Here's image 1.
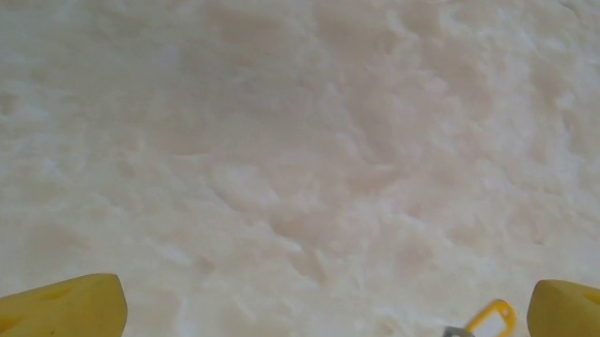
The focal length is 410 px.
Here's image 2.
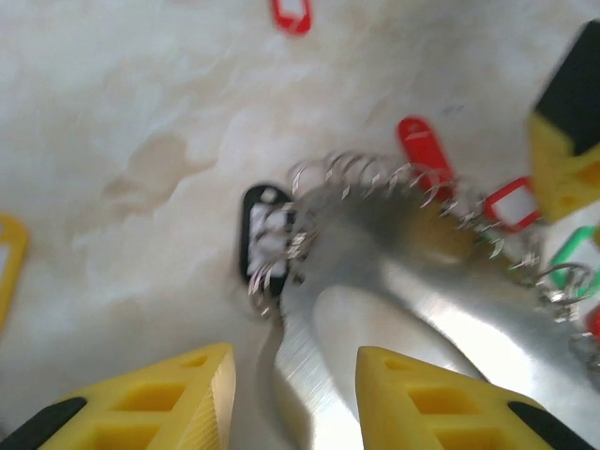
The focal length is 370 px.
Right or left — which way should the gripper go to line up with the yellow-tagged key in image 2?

Left

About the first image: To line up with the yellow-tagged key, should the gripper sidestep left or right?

Right

